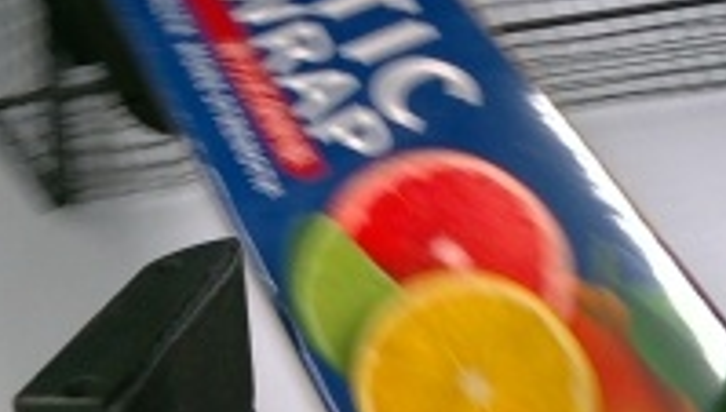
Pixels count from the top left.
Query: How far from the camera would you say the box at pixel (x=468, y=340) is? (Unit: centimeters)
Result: about 11.7 centimeters
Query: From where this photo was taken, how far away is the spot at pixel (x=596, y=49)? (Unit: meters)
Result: about 0.375 meters
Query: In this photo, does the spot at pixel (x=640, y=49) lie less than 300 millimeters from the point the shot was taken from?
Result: no
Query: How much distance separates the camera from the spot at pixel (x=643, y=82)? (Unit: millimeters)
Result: about 368 millimeters
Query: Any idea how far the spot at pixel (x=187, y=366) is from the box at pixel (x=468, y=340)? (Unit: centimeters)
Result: about 5.1 centimeters
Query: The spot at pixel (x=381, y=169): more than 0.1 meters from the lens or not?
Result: yes
